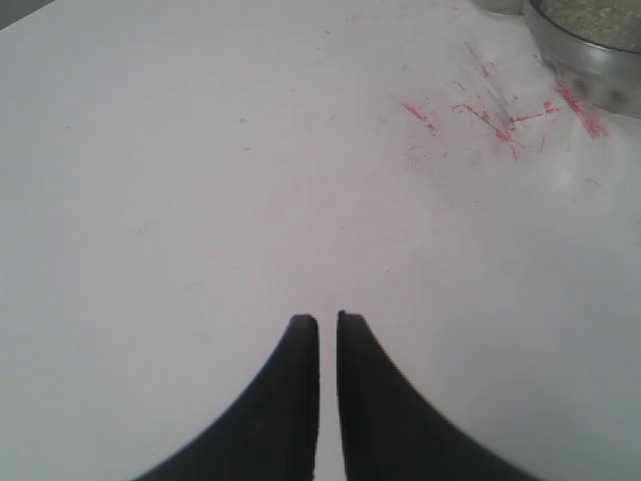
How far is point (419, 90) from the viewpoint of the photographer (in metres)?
0.405

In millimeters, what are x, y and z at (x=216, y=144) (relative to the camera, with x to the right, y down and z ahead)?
(-87, -63, 423)

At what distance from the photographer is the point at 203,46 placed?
499mm

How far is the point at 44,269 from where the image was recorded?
39.0cm

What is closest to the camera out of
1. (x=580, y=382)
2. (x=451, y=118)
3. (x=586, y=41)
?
(x=580, y=382)

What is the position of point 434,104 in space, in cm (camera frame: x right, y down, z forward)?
(9.2, -9.1, 39.5)

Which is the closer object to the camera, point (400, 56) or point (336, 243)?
point (336, 243)

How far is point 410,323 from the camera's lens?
30.2 cm

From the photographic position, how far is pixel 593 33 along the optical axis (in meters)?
0.356

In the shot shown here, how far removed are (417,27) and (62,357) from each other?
0.389 meters

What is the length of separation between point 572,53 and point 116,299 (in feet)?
1.166

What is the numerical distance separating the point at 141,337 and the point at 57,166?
0.204 m

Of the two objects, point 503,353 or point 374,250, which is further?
point 374,250

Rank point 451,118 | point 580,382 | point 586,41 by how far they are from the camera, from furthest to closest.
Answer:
point 451,118, point 586,41, point 580,382

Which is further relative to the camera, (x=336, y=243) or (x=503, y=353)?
(x=336, y=243)

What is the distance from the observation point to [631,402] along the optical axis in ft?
0.823

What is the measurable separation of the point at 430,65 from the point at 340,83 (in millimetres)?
77

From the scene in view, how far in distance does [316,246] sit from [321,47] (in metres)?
0.209

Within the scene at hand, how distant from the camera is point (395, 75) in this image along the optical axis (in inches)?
16.55

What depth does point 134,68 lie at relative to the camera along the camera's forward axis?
50.3cm

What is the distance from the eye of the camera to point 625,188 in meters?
0.323

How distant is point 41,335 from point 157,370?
10.3 centimetres

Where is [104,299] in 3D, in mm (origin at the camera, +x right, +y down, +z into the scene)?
(-156, 59, 363)
